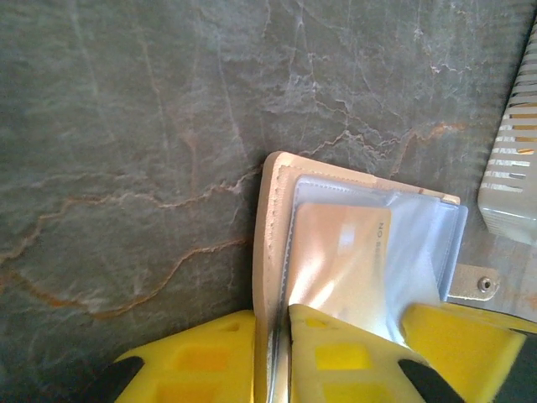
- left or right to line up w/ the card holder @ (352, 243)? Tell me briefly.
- The card holder @ (352, 243) lies to the gripper's right.
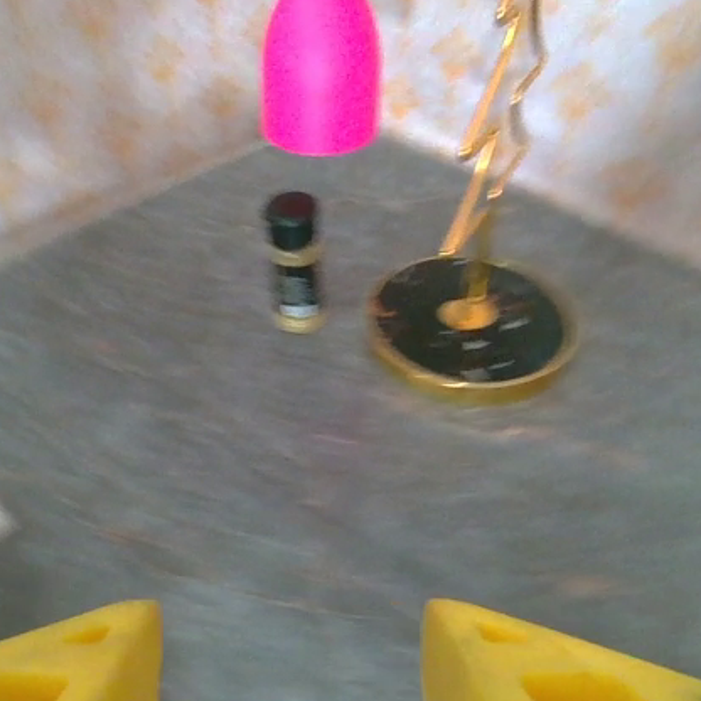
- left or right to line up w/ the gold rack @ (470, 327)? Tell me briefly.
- The gold rack @ (470, 327) lies to the gripper's right.
